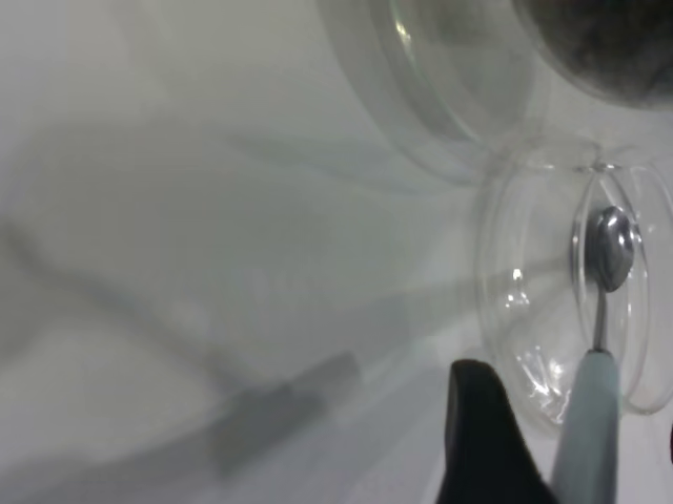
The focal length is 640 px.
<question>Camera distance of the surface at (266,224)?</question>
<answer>13.3cm</answer>
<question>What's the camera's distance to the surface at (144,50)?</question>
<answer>11.8cm</answer>
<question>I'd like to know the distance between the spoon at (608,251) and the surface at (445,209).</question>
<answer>8.3cm</answer>
